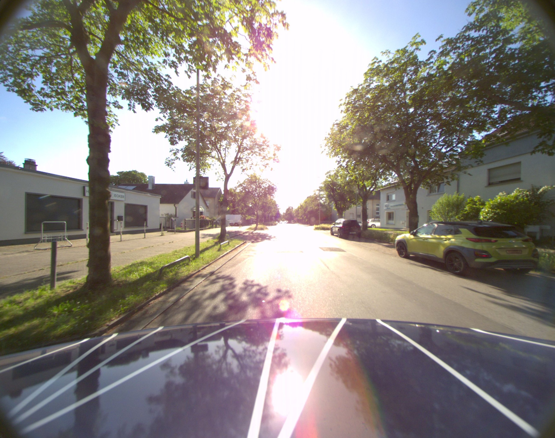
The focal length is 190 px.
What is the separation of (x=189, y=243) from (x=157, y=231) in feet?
30.8

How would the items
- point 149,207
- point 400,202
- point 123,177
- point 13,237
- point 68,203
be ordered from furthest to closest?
point 123,177
point 400,202
point 149,207
point 68,203
point 13,237

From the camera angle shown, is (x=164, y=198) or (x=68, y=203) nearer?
(x=68, y=203)

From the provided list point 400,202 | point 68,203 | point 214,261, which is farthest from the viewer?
point 400,202

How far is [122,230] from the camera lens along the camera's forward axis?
14.6m

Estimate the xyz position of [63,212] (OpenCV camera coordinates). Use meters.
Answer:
(-11.85, -0.46, 10.72)

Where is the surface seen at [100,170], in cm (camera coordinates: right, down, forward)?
(-337, -97, 369)

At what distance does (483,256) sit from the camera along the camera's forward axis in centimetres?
505

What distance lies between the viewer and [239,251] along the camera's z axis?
1017 cm

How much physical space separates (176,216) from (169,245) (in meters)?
12.8

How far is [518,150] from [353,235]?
12.2 meters

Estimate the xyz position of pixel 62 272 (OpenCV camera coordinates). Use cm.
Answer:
(-607, 145, 547)

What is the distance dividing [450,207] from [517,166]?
4.47 metres

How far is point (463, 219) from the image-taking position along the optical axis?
1448cm

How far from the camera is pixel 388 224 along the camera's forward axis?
91.9ft

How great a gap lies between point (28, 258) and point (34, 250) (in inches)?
84.4

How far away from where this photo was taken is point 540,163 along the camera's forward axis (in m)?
12.3

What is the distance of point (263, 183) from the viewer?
86.8ft

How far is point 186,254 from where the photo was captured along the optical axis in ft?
27.1

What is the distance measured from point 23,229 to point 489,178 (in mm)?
29271

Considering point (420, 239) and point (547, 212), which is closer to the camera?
point (420, 239)

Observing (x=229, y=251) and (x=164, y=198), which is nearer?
(x=229, y=251)

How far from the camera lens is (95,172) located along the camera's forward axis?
3.61 metres
